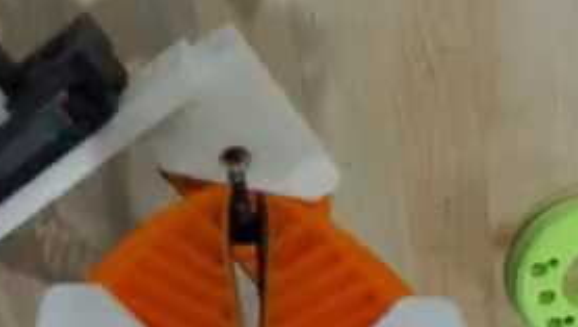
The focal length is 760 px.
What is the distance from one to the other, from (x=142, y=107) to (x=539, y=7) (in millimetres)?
274

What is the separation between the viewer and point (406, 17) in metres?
0.393

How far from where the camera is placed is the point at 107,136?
195 millimetres

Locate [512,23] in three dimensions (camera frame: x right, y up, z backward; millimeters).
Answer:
(114, 72, -403)

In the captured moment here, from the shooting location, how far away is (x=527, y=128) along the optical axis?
423 millimetres

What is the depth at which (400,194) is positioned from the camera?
1.395 ft

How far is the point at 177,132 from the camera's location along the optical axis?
0.210 m

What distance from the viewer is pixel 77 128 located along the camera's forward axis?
7.51 inches

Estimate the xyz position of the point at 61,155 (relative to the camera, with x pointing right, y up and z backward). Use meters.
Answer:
(-0.059, 0.002, -0.193)

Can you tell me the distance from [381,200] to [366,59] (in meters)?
0.080

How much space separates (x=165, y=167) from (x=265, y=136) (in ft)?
0.098

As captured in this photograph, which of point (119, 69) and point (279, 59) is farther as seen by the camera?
point (279, 59)

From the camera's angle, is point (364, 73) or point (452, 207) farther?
point (452, 207)

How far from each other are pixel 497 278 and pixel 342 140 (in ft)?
0.427

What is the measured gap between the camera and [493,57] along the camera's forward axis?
0.407 metres

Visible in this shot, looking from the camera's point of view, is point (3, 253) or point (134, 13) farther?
point (3, 253)

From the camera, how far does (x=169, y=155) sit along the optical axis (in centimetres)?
21.3
